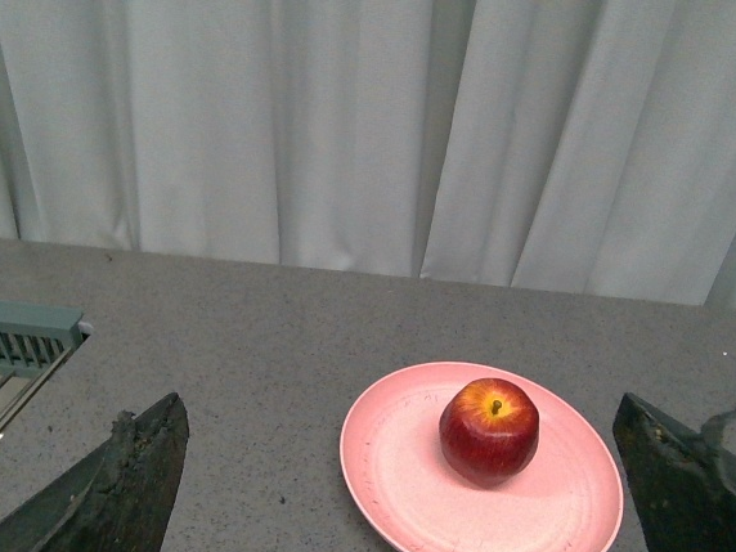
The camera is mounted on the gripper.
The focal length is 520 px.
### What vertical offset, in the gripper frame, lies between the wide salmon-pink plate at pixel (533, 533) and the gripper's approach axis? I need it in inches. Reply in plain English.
10.7in down.

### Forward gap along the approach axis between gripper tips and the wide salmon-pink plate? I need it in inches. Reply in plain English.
Looks like 6.9in.

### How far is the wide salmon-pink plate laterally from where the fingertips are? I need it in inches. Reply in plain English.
That's 5.2in right.

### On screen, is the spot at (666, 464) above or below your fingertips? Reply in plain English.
The spot at (666, 464) appears below the fingertips in the picture.

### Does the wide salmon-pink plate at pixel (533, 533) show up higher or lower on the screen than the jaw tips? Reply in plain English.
In the picture, the wide salmon-pink plate at pixel (533, 533) appears lower than the jaw tips.

